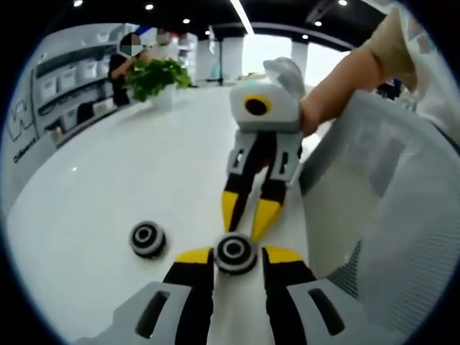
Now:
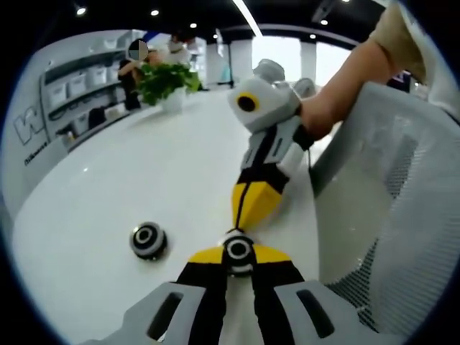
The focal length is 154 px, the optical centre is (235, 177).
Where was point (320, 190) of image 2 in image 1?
[308, 189]
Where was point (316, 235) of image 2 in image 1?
[306, 231]
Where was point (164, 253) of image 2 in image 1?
[163, 252]
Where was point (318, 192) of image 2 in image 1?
[306, 191]
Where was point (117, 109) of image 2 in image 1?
[106, 104]
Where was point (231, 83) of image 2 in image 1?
[220, 80]
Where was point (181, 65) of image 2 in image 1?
[173, 61]
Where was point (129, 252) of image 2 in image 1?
[128, 251]
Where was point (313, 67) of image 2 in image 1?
[304, 67]
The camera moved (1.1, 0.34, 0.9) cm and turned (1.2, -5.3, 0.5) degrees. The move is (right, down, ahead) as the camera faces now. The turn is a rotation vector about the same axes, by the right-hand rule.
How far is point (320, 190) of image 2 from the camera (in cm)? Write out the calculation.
Match in image 1: (308, 189)
Lens distortion: too large to triangulate
Depth by eye ≈ 23.1 cm
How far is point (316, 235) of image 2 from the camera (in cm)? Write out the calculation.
Match in image 1: (306, 231)
Lens distortion: too large to triangulate
Depth by eye ≈ 14.6 cm
